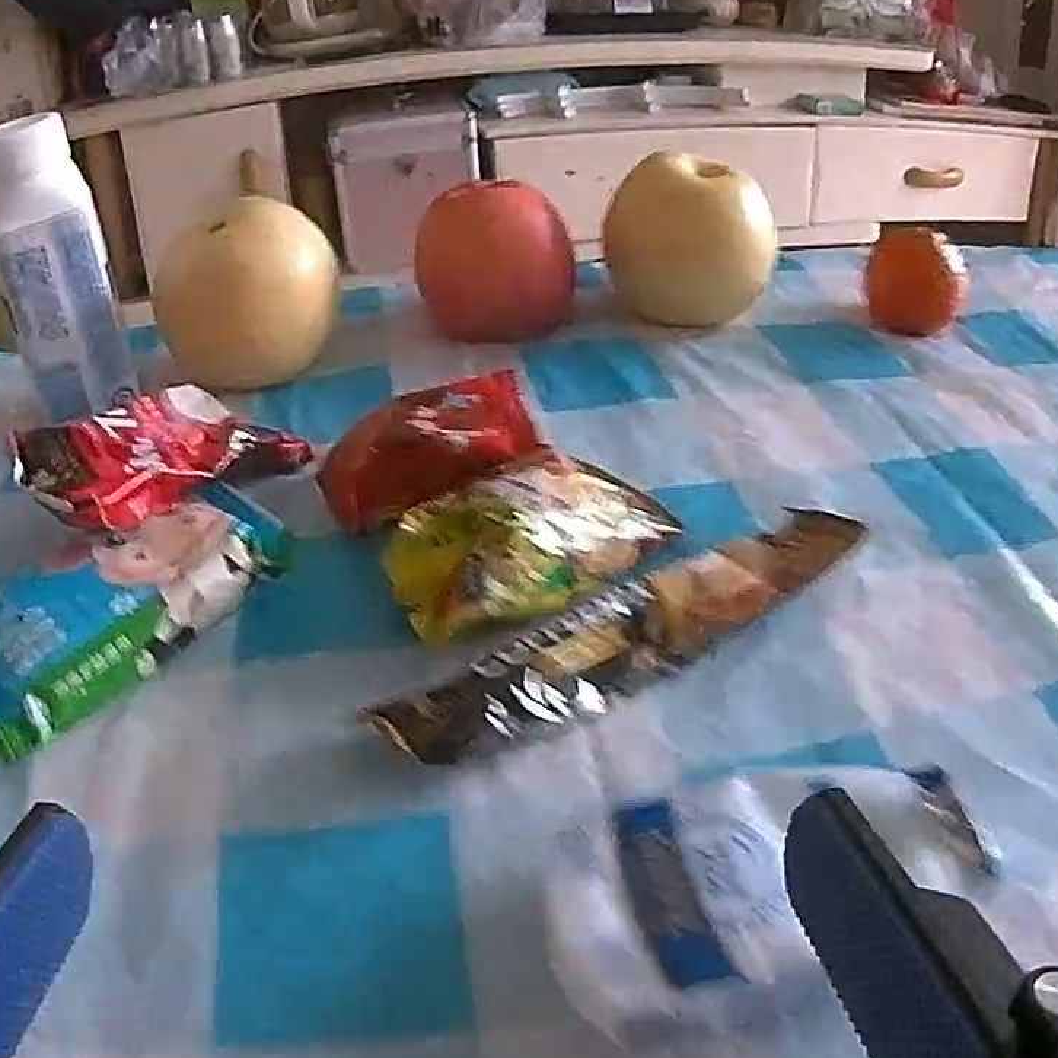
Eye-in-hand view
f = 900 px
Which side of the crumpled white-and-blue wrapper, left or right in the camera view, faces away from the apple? Right.
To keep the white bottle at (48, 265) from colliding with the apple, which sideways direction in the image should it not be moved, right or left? Right.
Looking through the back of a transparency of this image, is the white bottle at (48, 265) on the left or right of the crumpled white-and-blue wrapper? Right.
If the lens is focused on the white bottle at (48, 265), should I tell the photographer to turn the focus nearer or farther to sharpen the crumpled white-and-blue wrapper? Nearer.
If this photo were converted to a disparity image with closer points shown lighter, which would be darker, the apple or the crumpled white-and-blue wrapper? The apple.
